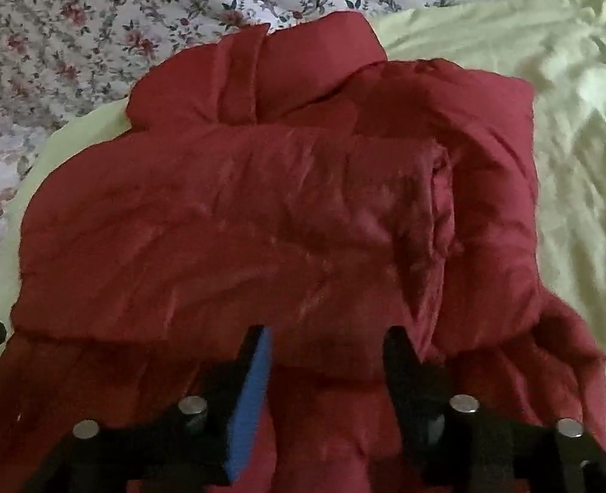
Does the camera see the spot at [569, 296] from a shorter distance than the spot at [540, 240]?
yep
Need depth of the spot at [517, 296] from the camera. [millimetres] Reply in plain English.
The spot at [517, 296] lies at roughly 138 mm from the camera.
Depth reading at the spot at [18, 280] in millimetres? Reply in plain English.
The range from the camera to the spot at [18, 280] is 387 mm.
